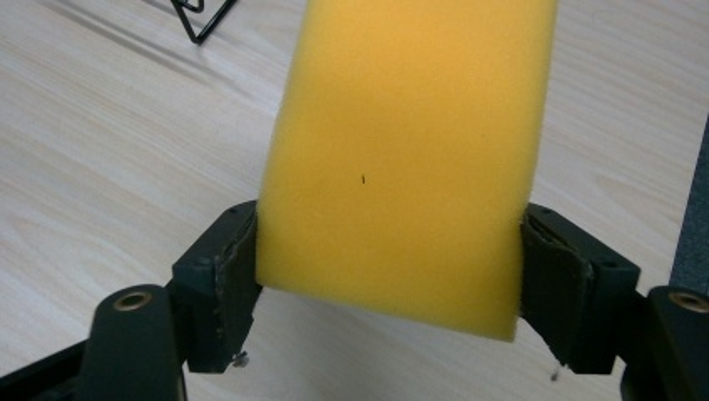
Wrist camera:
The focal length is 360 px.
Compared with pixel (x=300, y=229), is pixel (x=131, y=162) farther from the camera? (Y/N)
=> Y.
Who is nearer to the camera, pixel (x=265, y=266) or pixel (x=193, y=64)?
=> Pixel (x=265, y=266).
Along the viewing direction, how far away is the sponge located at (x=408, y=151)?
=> 0.09m.
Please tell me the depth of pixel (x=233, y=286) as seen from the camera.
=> 0.08m.
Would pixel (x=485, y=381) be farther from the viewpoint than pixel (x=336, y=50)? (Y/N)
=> Y.
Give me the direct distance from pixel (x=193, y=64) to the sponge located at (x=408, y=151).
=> 0.20m.
